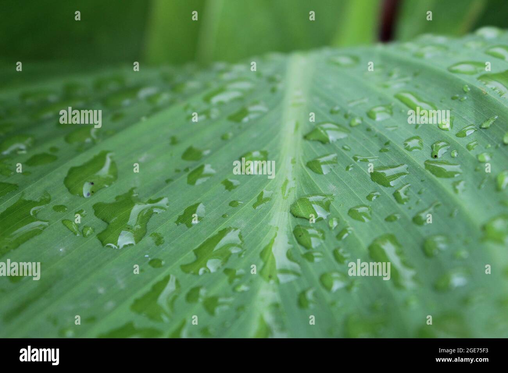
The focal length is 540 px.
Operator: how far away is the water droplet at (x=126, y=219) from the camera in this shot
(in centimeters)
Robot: 7.5 cm or so.
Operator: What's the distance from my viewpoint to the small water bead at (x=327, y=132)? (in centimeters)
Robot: 8.2 cm from the camera.
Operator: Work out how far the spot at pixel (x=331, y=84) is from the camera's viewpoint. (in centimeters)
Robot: About 9.3 cm.
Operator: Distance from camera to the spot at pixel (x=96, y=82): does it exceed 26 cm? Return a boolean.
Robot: false
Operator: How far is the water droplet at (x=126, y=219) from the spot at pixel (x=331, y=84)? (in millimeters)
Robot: My estimate is 42 mm.
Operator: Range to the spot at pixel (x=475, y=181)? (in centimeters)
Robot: Around 7.0 cm.
